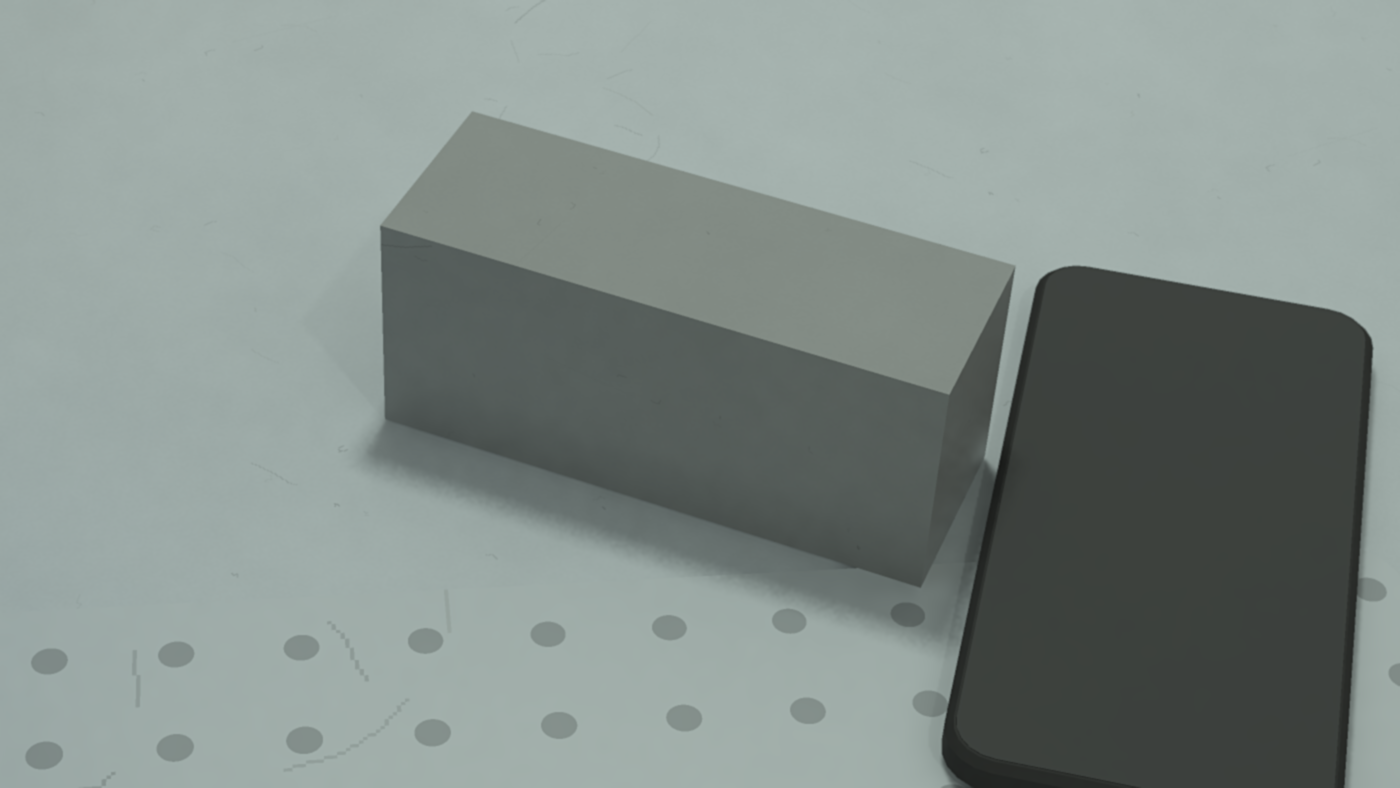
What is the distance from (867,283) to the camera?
535 millimetres

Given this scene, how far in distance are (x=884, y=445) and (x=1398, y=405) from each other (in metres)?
0.129

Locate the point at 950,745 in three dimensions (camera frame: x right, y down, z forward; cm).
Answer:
(4.4, 6.2, 50.6)

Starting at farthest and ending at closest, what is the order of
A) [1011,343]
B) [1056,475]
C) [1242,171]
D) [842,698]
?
[1242,171] > [1011,343] > [1056,475] > [842,698]

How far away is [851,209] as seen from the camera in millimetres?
632

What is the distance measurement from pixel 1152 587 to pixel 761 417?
0.079 metres

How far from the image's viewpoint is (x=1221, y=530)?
549mm

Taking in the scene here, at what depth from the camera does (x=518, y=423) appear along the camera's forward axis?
0.558 meters

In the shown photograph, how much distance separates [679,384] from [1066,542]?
79 millimetres

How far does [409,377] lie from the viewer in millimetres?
562

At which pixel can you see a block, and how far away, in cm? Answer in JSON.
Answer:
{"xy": [692, 343], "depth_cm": 52.8}

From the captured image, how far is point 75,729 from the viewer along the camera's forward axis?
1.663 feet

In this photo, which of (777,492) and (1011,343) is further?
(1011,343)

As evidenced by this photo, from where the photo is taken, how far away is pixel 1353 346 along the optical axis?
0.592m

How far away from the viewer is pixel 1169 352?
58.8 cm

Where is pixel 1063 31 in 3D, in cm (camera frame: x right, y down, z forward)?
(8.7, -8.6, 68.9)

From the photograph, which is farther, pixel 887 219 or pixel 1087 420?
pixel 887 219

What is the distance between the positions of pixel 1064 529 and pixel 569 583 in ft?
0.309
